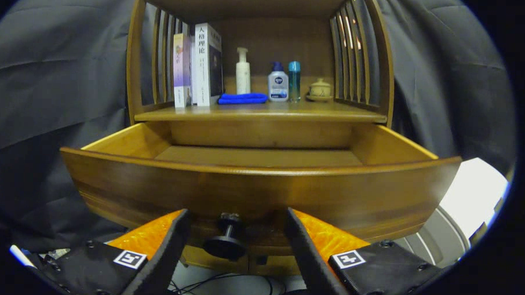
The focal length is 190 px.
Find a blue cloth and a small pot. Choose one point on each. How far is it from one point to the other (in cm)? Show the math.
Blue cloth: at (242, 98), depth ≈ 50.2 cm
Small pot: at (320, 91), depth ≈ 52.1 cm
Gap across the image ≈ 23.6 cm
Depth gap = 52.1 − 50.2 = 1.9 cm
Total distance = √(gap across the image² + depth gap²) = √(23.6² + 1.9²) = 23.7 cm
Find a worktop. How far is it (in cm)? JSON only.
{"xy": [266, 111], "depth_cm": 35.2}
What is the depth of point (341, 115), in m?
0.305
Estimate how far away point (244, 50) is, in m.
0.518
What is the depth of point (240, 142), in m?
0.461
